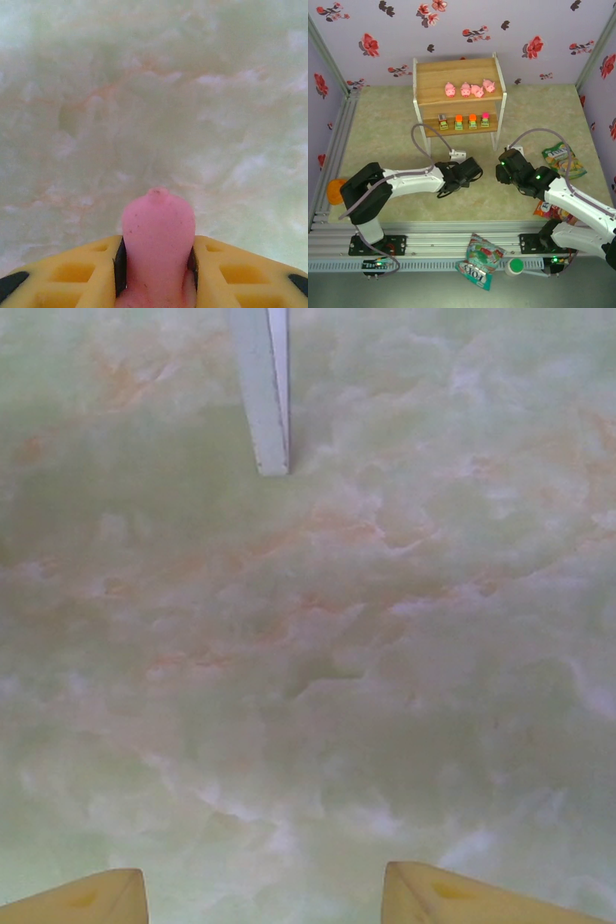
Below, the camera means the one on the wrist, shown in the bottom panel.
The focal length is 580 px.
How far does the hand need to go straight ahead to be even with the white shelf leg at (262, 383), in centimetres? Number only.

13.2

